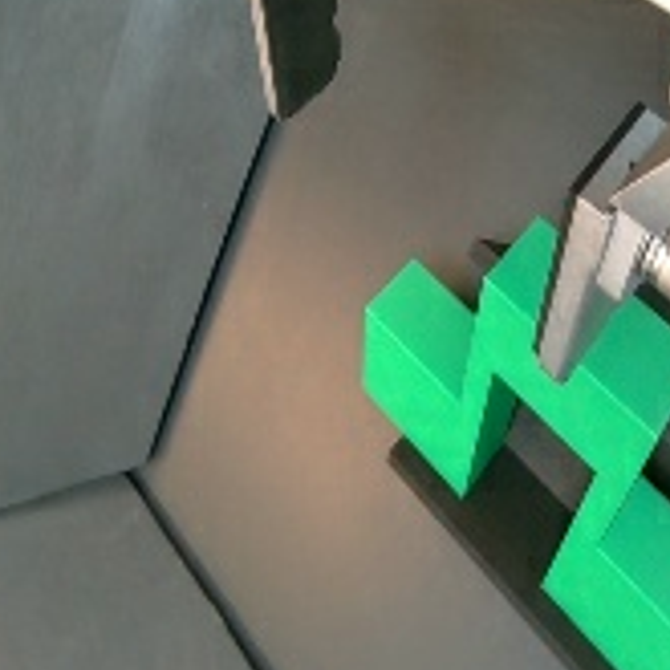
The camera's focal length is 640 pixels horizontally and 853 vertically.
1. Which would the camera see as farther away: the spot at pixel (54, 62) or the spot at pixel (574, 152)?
I think the spot at pixel (54, 62).
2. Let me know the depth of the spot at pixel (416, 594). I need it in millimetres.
317 millimeters.
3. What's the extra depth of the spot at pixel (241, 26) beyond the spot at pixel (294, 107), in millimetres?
That's about 172 millimeters.
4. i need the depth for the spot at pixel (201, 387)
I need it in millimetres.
Maybe 397 millimeters.
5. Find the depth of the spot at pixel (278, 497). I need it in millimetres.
Approximately 365 millimeters.
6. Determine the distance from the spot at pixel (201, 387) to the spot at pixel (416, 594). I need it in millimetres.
About 164 millimeters apart.
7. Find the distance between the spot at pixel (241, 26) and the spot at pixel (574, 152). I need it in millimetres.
Best guess: 178 millimeters.
